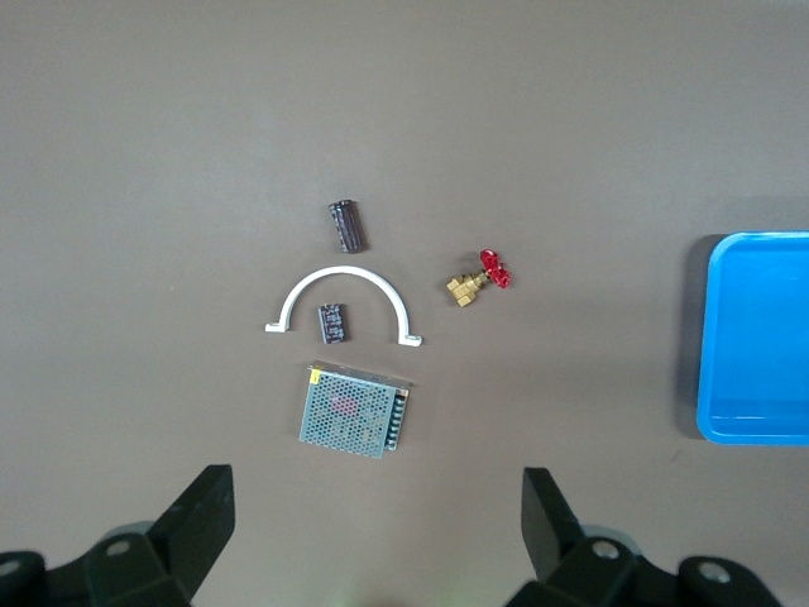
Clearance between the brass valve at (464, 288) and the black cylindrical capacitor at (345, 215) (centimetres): 11.1
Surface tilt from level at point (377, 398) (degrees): 4
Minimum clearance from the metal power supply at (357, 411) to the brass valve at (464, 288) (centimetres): 12.0
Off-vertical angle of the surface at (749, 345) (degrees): 90
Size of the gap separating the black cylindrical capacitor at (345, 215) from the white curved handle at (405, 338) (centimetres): 1.9
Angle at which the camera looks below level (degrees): 82
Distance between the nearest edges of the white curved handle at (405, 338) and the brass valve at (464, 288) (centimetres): 5.8
